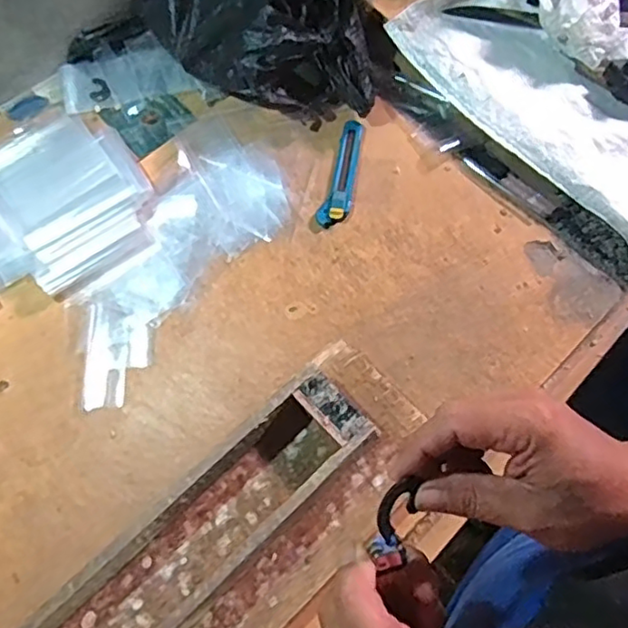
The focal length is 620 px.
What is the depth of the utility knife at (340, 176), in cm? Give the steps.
Edge pixels: (360, 122), (325, 229)
Real span across the line of sight ≈ 13.0 cm
Apparent span = sqrt((360 - 325)^2 + (229 - 122)^2) = 113 px
Distance from the camera = focal length * real span / apparent span = 620 * 13.0 / 113 = 71.3 cm
